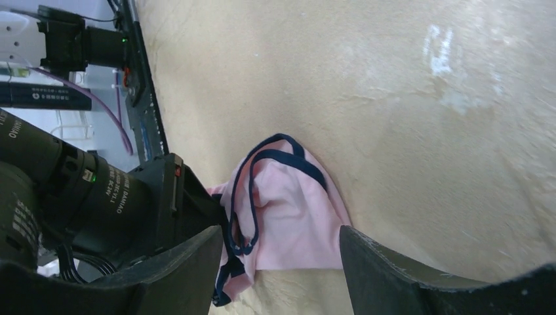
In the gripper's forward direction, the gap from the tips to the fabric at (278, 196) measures 0.06 m.
